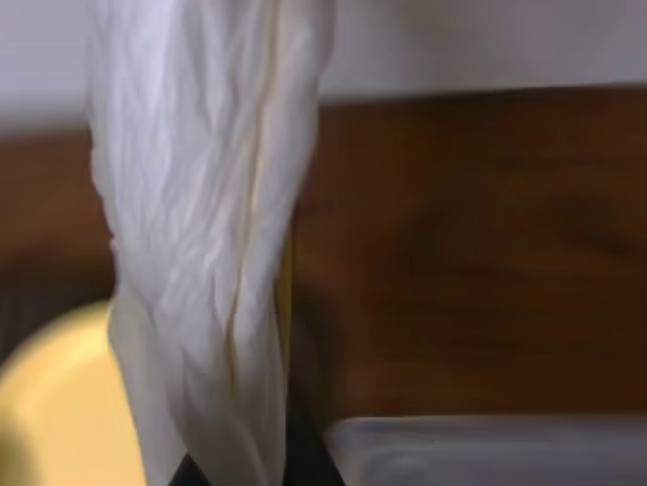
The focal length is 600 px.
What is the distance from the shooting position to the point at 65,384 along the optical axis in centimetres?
33.0

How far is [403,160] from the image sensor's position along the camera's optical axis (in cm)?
36.3

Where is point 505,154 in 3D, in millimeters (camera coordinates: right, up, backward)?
(104, 51, -362)

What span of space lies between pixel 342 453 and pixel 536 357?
11.5 cm

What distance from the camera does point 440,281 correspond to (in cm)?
34.6

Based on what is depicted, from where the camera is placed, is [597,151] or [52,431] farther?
[597,151]

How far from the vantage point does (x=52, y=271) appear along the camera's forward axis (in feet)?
1.147

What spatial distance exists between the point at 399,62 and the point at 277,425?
1.061 ft

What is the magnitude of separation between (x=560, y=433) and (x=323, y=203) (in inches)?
6.82

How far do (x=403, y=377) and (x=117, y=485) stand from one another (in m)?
0.165

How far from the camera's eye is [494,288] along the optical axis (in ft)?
1.131

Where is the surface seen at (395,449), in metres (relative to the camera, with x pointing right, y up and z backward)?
(0.036, -0.107, -0.319)

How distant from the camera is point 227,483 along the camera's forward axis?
6.4cm

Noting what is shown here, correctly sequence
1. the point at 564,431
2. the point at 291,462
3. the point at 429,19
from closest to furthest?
the point at 291,462, the point at 564,431, the point at 429,19

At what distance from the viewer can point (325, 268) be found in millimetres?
349

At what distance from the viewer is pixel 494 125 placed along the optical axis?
0.367 m

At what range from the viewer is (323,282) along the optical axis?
1.137 feet

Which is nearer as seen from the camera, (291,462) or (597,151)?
(291,462)

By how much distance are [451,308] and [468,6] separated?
17.0 centimetres

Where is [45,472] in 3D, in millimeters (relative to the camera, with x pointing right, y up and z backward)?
(-154, -127, -319)

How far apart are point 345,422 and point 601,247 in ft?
0.555

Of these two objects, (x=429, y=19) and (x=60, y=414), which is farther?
(x=429, y=19)

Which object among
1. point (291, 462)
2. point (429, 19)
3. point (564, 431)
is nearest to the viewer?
point (291, 462)
